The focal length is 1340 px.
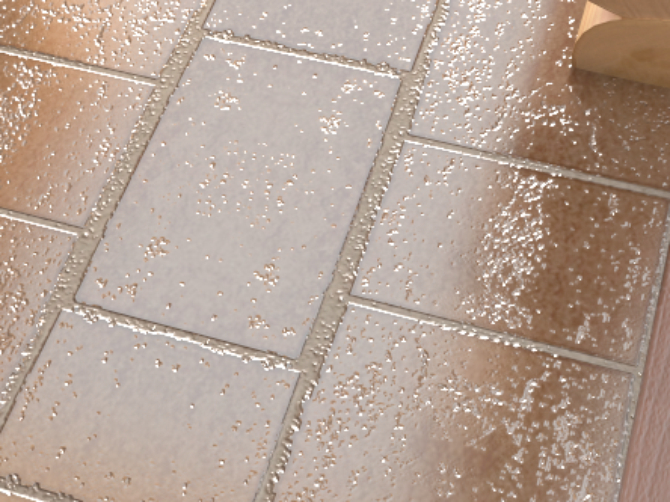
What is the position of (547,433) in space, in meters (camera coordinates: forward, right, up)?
(1.77, 0.28, -0.24)

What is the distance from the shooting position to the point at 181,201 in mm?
2001

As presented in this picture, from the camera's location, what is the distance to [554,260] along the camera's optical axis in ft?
6.29

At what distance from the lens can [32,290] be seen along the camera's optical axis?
193 cm

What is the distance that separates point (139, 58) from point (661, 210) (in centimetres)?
86

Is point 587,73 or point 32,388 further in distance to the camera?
point 587,73

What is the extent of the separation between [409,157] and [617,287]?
1.21 feet

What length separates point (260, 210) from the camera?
1.99m

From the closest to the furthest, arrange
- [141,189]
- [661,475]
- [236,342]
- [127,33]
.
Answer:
[661,475], [236,342], [141,189], [127,33]

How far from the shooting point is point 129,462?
1772 millimetres

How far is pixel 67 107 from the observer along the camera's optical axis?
6.93 feet

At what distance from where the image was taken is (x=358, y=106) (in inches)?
82.3

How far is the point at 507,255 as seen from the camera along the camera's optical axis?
1.93 meters

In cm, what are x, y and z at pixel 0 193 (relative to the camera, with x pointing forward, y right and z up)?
(202, -51, 9)

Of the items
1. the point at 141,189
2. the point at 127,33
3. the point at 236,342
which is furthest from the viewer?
the point at 127,33

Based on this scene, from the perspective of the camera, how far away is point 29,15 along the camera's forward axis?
2.23 metres

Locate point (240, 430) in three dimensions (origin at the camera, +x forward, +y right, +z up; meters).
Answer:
(1.79, -0.13, -0.24)

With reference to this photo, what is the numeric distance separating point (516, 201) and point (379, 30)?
0.40 meters

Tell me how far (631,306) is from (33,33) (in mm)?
1064

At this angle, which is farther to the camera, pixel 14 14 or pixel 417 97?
pixel 14 14

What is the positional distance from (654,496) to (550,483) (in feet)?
0.43

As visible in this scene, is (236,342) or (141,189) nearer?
(236,342)

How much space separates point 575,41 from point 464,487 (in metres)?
0.76
